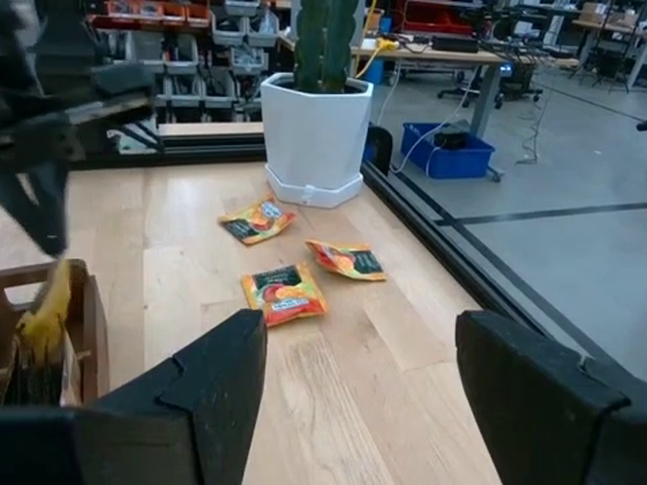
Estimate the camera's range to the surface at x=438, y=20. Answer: Approximately 3357mm.
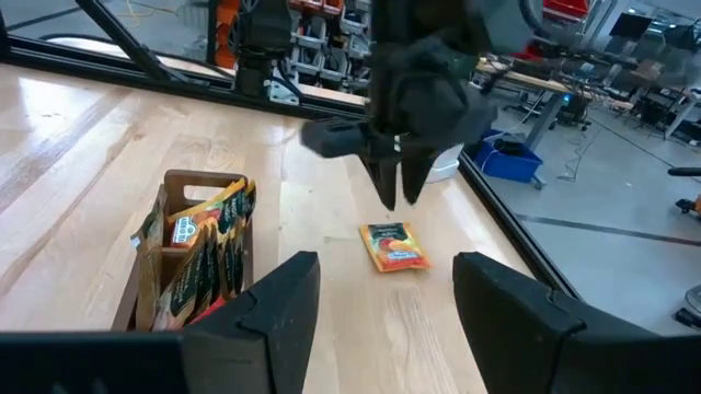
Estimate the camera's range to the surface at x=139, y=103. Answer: Approximately 519mm.
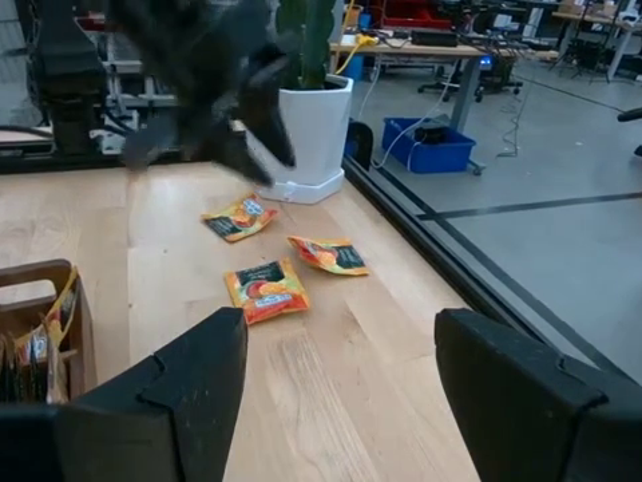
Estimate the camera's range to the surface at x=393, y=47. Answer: Approximately 2276mm.
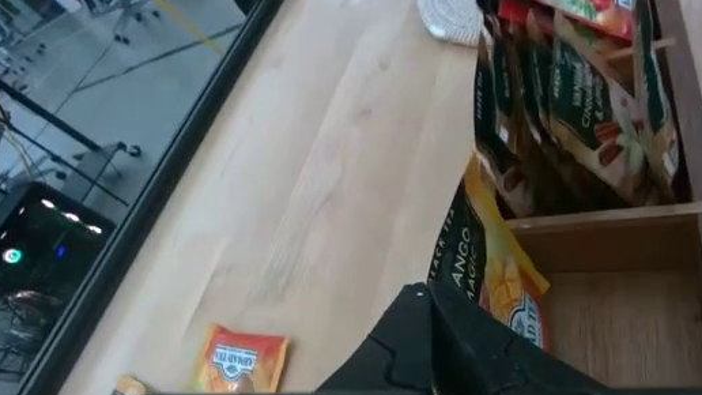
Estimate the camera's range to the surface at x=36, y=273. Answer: Approximately 2008mm.
